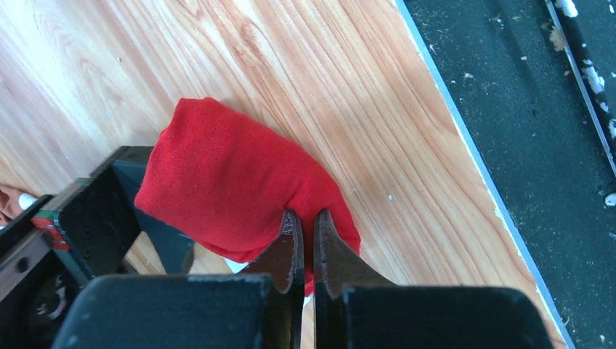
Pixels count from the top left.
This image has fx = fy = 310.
| sensor-to-pixel (427,250) distance | 147 millimetres |
| point-to-point distance pixel (547,315)–pixel (427,250) | 57 millimetres |
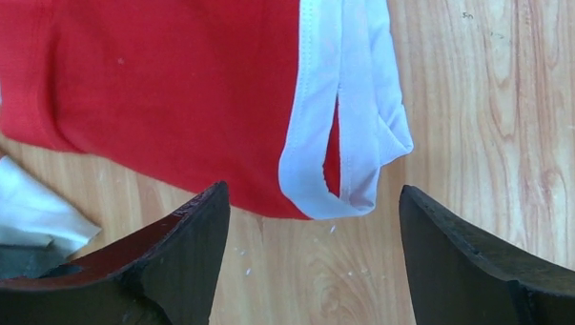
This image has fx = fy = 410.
| sensor-to-pixel (116,260) distance | 83 millimetres |
| point-to-point distance pixel (100,6)–pixel (398,233) | 190 millimetres |
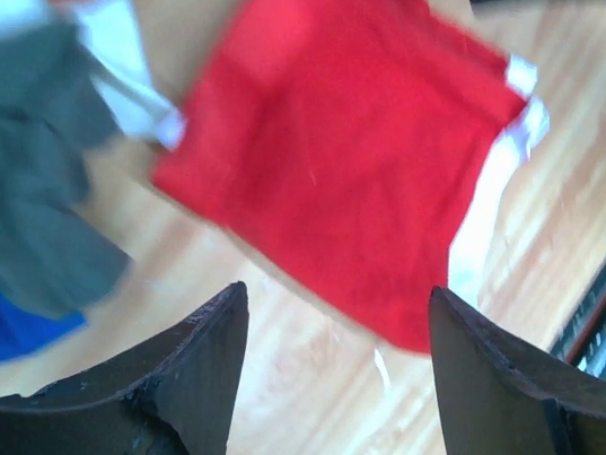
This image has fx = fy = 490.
| sensor-to-pixel (67,404) distance | 64 millimetres |
| point-to-point distance pixel (269,333)–pixel (593,321) | 270 millimetres |
